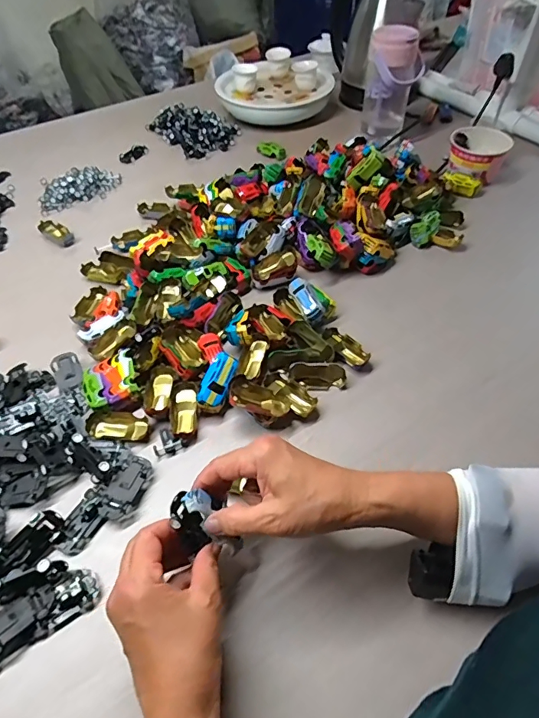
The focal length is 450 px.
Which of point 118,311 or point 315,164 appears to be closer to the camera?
point 118,311

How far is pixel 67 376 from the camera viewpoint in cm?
53.7

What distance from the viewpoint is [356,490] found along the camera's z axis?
0.34 meters

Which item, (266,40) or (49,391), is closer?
(49,391)

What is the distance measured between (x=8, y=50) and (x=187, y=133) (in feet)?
5.80

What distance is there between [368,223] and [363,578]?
1.608 feet

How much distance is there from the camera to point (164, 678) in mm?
286

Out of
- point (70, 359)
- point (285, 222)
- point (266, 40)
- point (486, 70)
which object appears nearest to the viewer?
point (70, 359)

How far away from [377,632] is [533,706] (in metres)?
0.17

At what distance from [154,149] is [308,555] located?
829 millimetres

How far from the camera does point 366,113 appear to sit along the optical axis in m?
0.86

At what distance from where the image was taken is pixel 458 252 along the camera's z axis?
0.67m

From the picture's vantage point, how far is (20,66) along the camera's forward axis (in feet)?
6.76

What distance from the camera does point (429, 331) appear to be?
0.59 meters

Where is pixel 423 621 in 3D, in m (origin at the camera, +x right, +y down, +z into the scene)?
(0.126, 0.214, 0.369)

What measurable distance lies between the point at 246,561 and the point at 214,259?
0.42 m

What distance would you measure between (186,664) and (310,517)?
0.12 metres

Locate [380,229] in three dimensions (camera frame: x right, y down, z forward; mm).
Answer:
(163, -190, 664)

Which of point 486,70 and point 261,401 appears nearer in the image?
point 261,401

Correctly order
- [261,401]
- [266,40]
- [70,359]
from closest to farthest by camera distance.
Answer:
[261,401], [70,359], [266,40]

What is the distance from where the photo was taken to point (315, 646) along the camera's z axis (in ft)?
1.19

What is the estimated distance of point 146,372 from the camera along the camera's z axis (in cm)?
52.6

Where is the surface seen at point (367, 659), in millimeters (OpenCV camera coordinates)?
(77, 236, 356)
